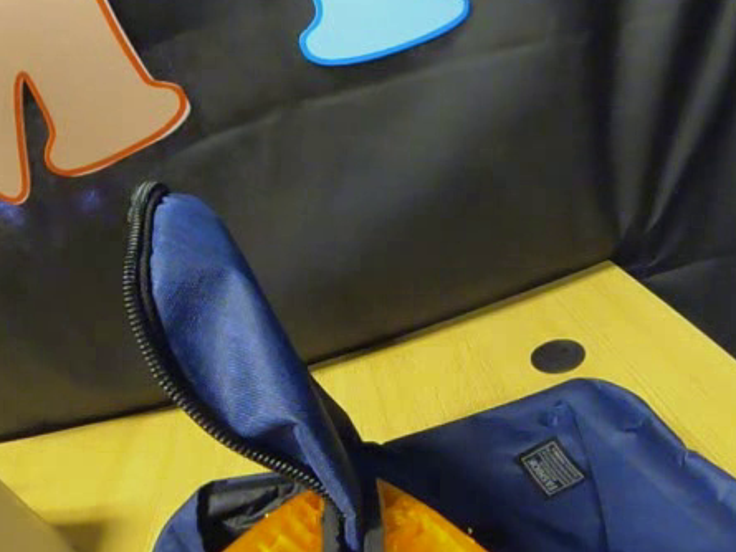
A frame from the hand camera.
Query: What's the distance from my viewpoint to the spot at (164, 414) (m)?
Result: 0.595 meters
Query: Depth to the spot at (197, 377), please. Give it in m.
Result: 0.121 meters
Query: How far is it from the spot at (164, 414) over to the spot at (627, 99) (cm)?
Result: 65.6 centimeters
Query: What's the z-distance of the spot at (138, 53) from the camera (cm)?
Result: 35.8 centimeters
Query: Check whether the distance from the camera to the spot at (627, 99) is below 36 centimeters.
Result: nope
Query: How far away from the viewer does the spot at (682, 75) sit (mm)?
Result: 445 millimeters
